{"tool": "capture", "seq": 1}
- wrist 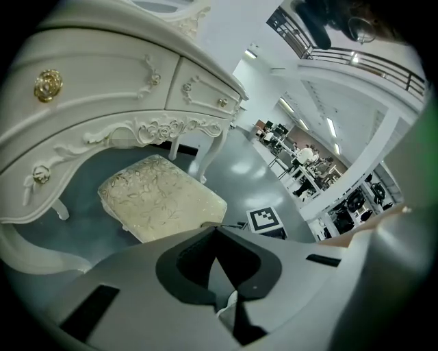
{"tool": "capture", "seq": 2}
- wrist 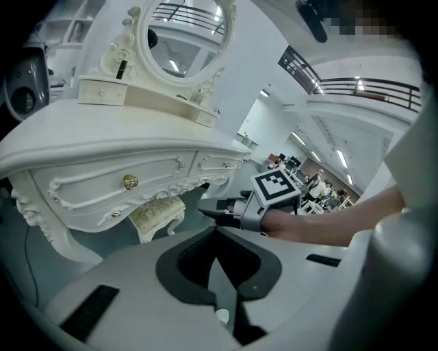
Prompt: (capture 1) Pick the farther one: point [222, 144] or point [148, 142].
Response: point [222, 144]

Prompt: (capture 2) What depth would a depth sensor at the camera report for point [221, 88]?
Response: 25 inches

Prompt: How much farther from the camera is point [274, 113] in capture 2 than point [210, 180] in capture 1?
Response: 89 inches

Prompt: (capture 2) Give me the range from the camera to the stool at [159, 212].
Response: 17 inches

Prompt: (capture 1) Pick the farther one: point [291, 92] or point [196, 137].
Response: point [291, 92]

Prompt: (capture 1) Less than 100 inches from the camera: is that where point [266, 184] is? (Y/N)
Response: Y

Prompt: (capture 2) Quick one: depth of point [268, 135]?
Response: 149 inches

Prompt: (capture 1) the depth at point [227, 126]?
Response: 23 inches

